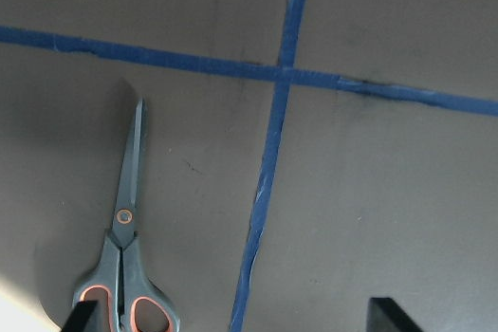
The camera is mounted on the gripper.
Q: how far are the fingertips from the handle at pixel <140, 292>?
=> 17.1 centimetres.
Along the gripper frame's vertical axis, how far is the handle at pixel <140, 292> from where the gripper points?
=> Down: 6.1 centimetres.
